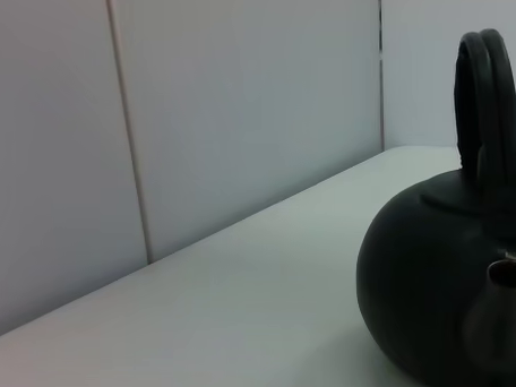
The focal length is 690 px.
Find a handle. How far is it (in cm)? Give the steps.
Location: (488, 112)
Endpoints: (472, 31), (506, 239)
Size in pixels = √((506 - 472)² + (239 - 31)²) = 211 px
Actual size ≈ 8.8 cm
Distance from the camera = focal length · actual size / size in pixels = 690 · 8.8 / 211 = 28.8 cm
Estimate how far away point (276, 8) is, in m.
0.597
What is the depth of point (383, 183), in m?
0.673
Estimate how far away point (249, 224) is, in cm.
58.0
